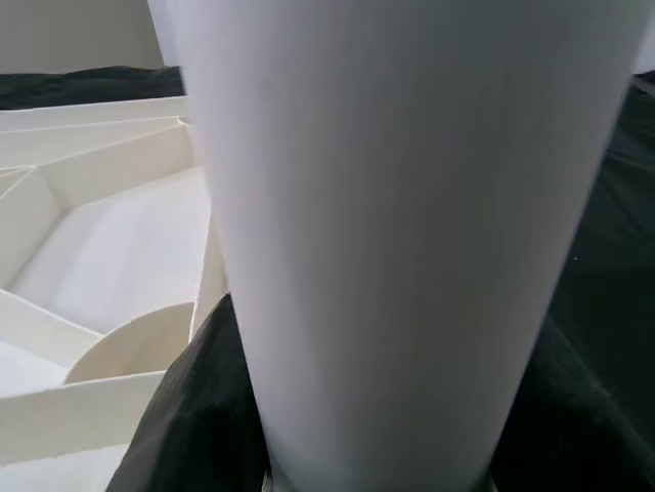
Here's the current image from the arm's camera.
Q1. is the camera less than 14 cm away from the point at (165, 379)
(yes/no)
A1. Yes.

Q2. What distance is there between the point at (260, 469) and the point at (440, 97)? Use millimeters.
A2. 56 mm.

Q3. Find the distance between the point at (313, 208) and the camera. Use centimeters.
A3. 4.8 cm.

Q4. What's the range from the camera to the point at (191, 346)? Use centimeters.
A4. 6.5 cm.

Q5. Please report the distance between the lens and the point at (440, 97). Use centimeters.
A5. 4.1 cm.

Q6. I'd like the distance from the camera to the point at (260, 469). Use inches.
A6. 2.4 in.

